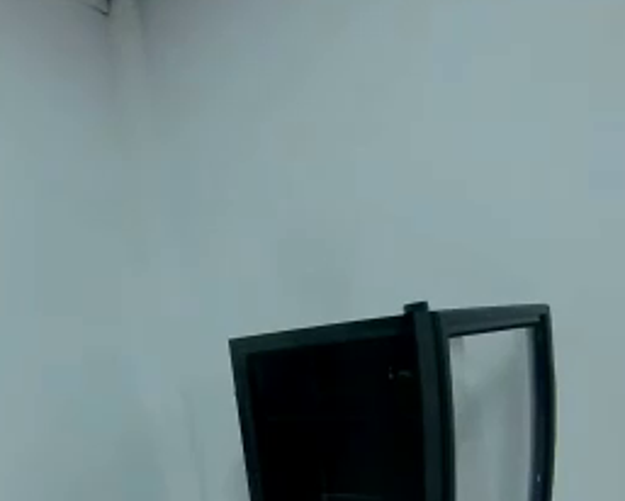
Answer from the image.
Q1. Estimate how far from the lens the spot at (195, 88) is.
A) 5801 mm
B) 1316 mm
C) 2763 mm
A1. B

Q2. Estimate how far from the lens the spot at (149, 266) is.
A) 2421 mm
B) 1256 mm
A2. B

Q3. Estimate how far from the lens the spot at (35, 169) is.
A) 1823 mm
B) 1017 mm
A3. B

